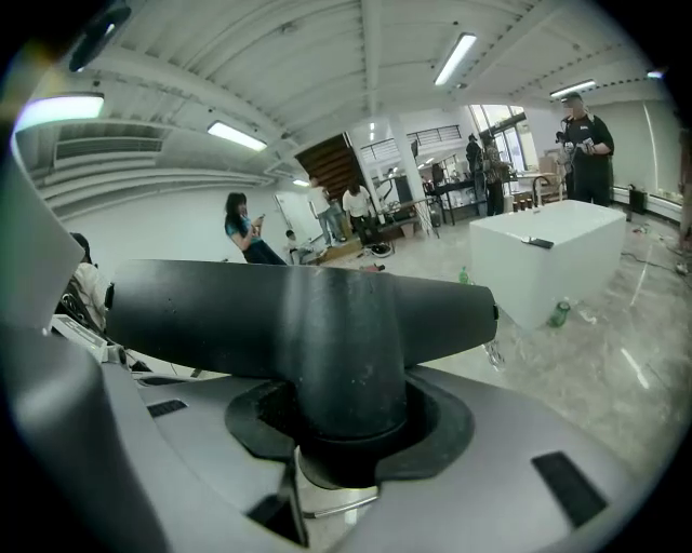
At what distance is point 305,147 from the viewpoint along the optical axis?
111.09 inches

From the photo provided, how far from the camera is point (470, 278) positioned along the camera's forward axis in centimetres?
137.7

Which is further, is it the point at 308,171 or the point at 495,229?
the point at 308,171

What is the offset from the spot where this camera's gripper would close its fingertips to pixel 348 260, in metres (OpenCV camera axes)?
(-0.024, -0.426, 3.124)

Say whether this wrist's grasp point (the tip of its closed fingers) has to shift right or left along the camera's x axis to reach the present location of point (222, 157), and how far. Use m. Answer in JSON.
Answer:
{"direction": "left", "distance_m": 2.211}

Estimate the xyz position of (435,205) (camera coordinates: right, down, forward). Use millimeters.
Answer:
(2086, -1816, 3534)

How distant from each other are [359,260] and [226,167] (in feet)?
10.609

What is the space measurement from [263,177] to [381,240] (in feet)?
10.137

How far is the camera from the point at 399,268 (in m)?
2.133

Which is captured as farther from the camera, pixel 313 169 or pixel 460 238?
pixel 313 169

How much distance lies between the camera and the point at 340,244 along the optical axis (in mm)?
3673

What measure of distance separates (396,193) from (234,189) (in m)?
3.561

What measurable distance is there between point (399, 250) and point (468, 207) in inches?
76.07

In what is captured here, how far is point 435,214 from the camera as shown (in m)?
3.203

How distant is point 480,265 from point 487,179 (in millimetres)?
2415

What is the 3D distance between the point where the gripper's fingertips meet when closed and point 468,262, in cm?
205.0

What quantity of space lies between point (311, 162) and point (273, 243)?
2.248 meters

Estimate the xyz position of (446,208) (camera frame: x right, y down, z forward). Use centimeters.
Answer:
(206.8, -152.7, 306.0)

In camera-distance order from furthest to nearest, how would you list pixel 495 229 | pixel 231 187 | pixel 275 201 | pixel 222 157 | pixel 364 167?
1. pixel 275 201
2. pixel 364 167
3. pixel 231 187
4. pixel 222 157
5. pixel 495 229

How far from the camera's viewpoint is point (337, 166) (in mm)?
3807

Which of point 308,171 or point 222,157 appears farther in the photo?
point 308,171

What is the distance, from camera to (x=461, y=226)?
2.742 meters

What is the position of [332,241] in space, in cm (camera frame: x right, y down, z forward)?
(-43.8, -94.1, 393.4)

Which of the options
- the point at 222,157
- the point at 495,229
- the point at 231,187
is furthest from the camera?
the point at 231,187

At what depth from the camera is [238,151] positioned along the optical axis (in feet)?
6.946

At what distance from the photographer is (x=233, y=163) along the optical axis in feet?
7.684
